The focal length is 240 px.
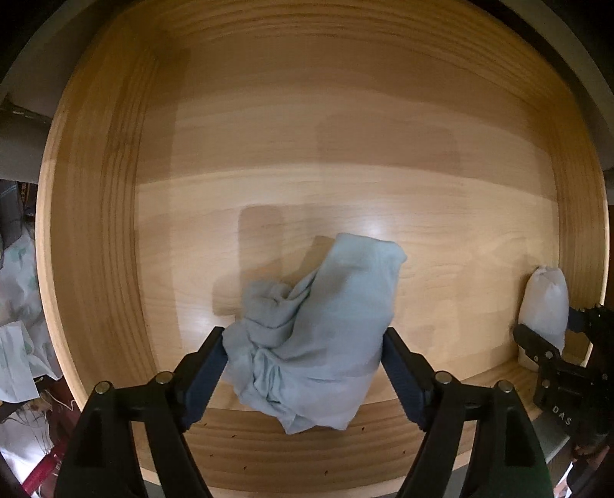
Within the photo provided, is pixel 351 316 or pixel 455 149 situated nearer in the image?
pixel 351 316

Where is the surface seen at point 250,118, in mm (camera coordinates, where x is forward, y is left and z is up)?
(115, 31, 84)

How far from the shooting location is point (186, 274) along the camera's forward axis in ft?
0.406

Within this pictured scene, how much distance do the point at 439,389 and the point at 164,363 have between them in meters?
0.156

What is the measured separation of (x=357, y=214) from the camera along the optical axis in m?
0.124

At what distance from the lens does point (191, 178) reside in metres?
0.117

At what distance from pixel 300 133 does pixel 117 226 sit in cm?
11.3

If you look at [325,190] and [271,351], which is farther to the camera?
[325,190]

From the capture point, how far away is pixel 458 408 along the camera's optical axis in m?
0.050

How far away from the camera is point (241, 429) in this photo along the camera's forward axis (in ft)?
0.451

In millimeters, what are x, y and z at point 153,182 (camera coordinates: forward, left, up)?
(115, 90, 49)

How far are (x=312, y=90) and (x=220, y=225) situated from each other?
9.8 centimetres

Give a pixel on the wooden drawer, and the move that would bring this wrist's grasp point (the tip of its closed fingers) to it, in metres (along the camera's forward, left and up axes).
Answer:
(345,115), offset (-0.014, -0.025, 0.122)

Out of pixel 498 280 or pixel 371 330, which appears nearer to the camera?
pixel 371 330

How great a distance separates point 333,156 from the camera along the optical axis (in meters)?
0.120

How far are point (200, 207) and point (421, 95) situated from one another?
16.1 cm

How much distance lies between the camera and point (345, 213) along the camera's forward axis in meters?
0.124

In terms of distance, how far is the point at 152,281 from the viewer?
0.401 ft
